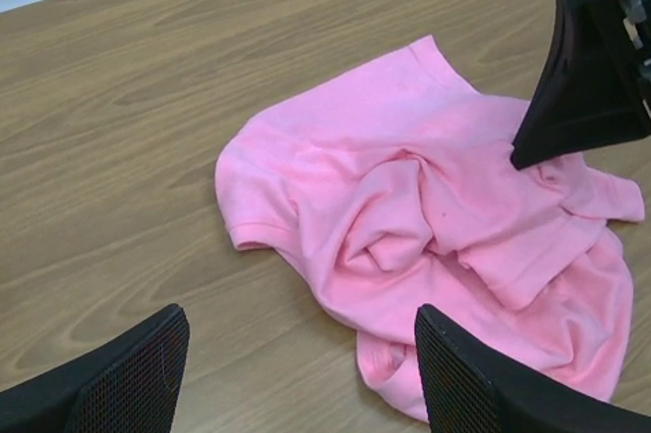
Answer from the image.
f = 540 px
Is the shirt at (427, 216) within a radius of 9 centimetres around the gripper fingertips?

No.

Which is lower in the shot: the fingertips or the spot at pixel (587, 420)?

The spot at pixel (587, 420).

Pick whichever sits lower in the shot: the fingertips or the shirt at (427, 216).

The fingertips.

